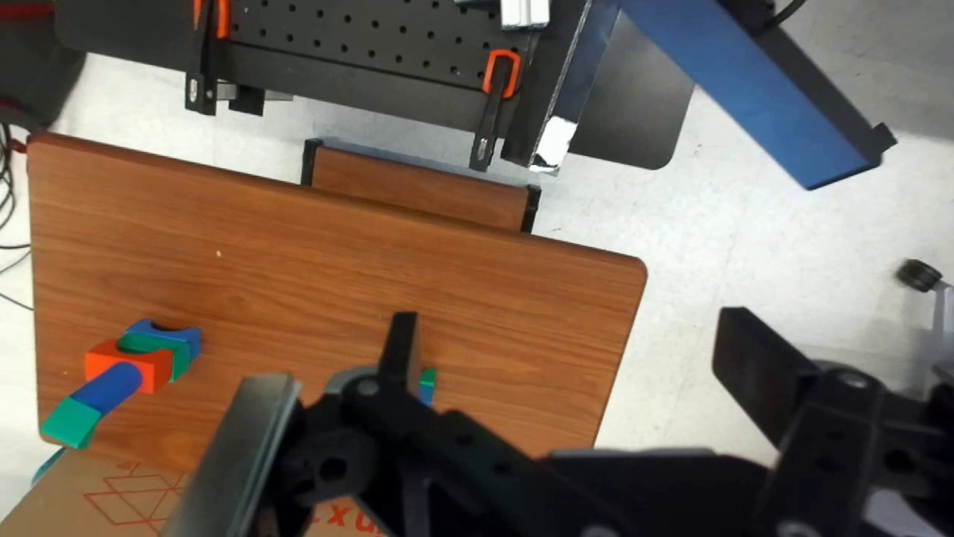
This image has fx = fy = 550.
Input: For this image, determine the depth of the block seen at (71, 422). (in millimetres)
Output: 426
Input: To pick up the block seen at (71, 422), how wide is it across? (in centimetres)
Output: 3.4
